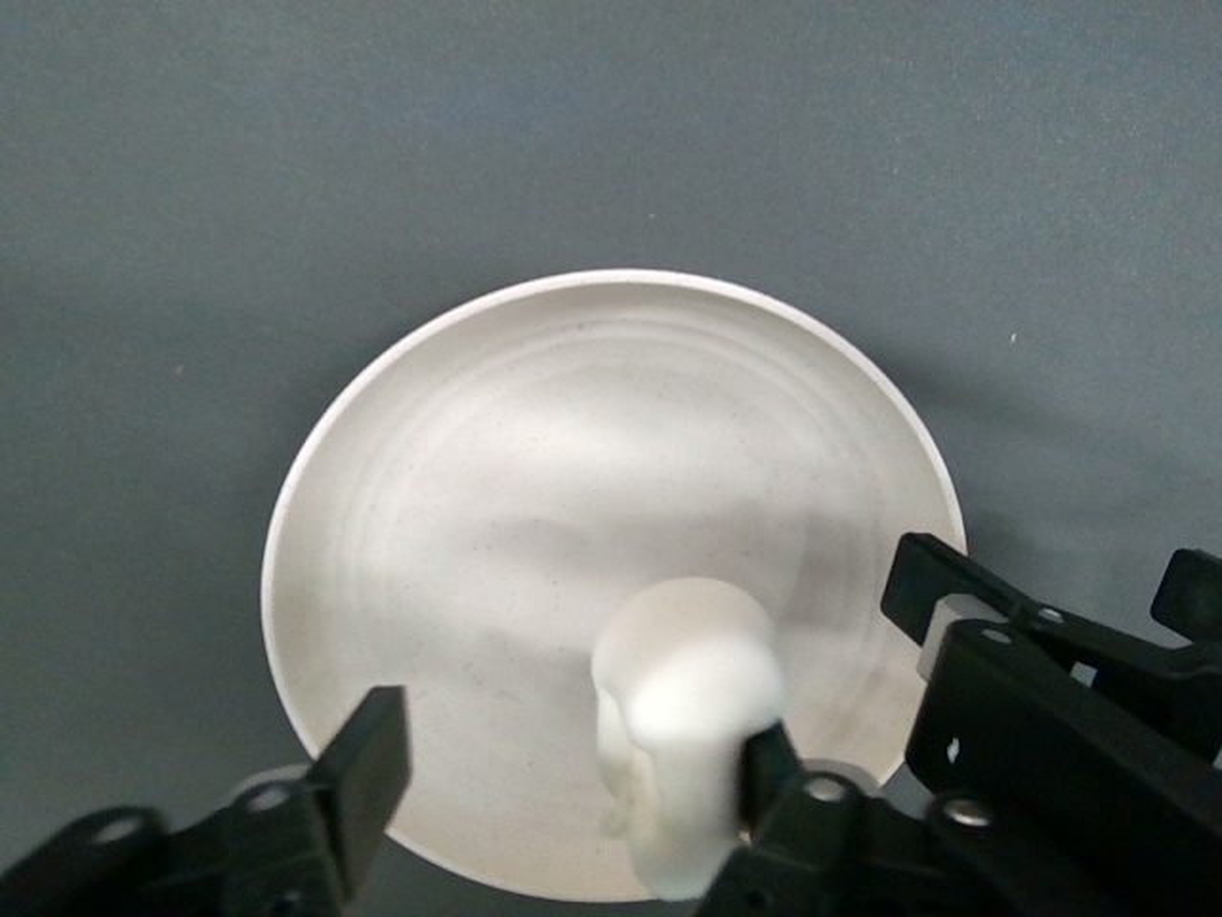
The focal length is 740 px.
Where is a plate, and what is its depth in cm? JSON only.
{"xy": [573, 516], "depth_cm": 22.3}
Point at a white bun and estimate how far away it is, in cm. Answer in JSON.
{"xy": [688, 736], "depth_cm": 13.1}
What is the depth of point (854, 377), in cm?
19.3
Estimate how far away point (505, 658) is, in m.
0.233
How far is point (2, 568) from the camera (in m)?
0.225
